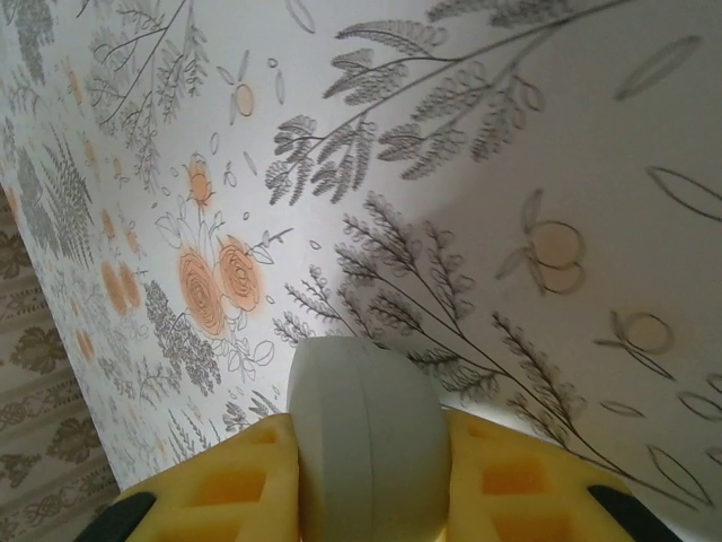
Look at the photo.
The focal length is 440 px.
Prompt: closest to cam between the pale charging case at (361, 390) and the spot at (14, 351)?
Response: the pale charging case at (361, 390)

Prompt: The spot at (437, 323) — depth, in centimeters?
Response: 10.3 centimeters

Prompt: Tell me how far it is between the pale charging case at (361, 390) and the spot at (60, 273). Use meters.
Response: 0.468 meters

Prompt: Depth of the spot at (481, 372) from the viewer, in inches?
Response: 3.9 inches

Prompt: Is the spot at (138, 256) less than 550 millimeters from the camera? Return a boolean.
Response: true

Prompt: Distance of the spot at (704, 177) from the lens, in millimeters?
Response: 61 millimeters

